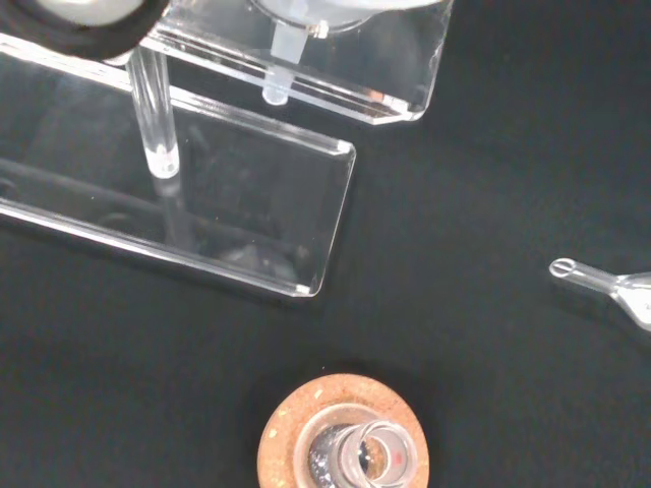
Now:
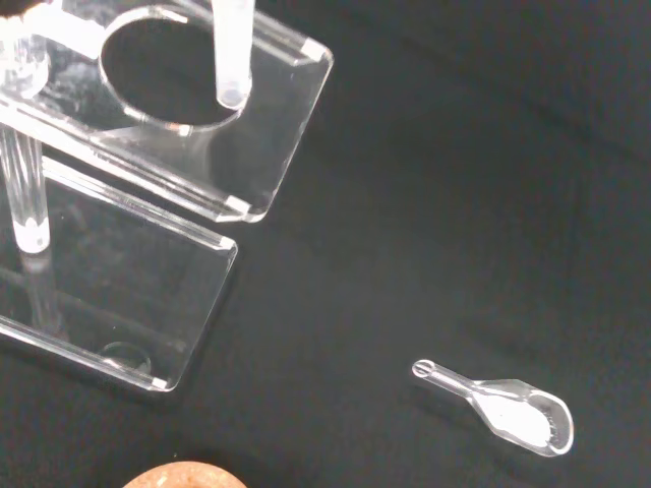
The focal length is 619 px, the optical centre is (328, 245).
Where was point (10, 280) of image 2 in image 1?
[146, 202]
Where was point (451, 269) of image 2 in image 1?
[585, 159]
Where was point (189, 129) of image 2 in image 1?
[328, 30]
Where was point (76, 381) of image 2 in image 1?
[220, 295]
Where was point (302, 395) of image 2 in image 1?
[436, 299]
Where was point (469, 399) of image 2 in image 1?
[613, 294]
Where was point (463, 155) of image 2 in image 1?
[593, 28]
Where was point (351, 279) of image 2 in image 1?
[477, 177]
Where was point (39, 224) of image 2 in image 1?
[169, 150]
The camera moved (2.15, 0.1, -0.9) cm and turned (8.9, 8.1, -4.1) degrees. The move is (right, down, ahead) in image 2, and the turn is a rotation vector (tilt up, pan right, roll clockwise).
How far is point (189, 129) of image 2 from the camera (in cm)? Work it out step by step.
Match in image 1: (328, 30)
Lens distortion: small
With the camera's turn undone = (328, 30) rotated by (-8.9, -8.1, 4.1) degrees = (253, 129)
Disparity in x = 253 - 189 = 64 px
Pixels from centre = 253 - 328 = -75 px
Depth = (focal length * move right - pixels from centre * move ahead) / disparity = (619 * 2.15 - (-75) * (-0.9)) / 64 = (1330.85 - 67.5) / 64 = 1263.35 / 64 = 19.7 cm
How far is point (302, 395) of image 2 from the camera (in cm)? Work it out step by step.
Match in image 1: (436, 299)
Lens distortion: small
With the camera's turn undone = (436, 299) rotated by (-8.9, -8.1, 4.1) degrees = (341, 401)
Disparity in x = 341 - 302 = 39 px
Pixels from centre = 341 - 328 = 13 px
Depth = (focal length * move right - pixels from centre * move ahead) / disparity = (619 * 2.15 - 13 * (-0.9)) / 39 = (1330.85 - (-11.7)) / 39 = 1342.55 / 39 = 34.4 cm
